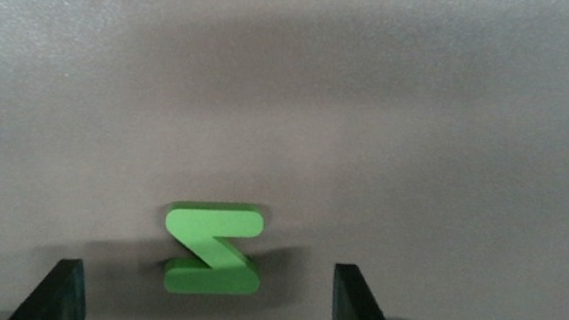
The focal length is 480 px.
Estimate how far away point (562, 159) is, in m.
0.165
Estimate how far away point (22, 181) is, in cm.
15.6
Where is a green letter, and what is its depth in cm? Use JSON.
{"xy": [200, 225], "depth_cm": 15.6}
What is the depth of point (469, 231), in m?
0.168
